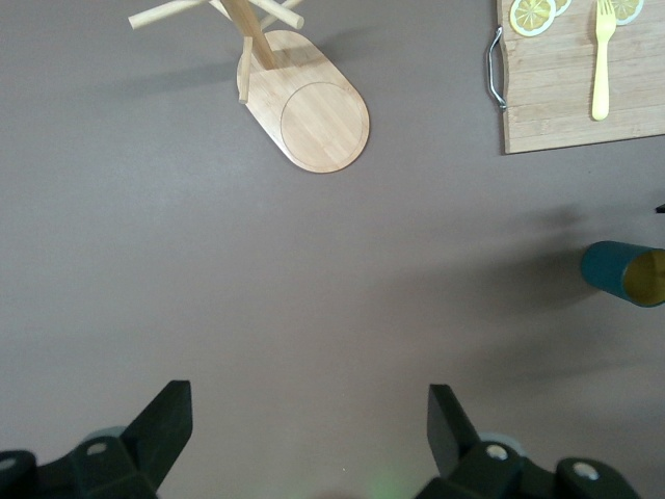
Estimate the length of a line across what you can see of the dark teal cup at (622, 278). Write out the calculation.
True size ≈ 7.5 cm
Opposite edges: (620, 297), (628, 245)
Apparent size = sqrt((628 - 620)^2 + (297 - 245)^2) = 53 px
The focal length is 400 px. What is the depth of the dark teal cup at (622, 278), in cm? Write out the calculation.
Distance from the camera = focal length * true size / apparent size = 400 * 7.5 / 53 = 56.6 cm
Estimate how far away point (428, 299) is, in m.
0.64
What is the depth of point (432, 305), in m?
0.64
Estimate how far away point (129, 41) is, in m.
0.57
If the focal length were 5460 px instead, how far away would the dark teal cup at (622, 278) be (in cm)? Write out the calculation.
Distance from the camera = focal length * true size / apparent size = 5460 * 7.5 / 53 = 772.6 cm
